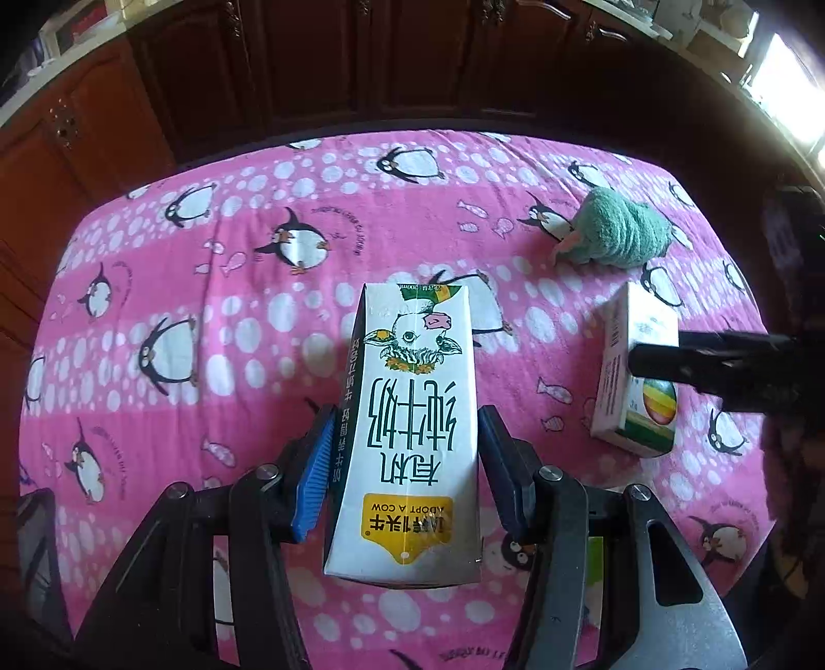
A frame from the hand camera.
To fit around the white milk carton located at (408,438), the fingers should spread 4.4 centimetres.
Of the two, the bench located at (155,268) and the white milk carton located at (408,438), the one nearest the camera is the white milk carton.
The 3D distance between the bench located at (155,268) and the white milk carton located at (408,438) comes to 22.8 centimetres.
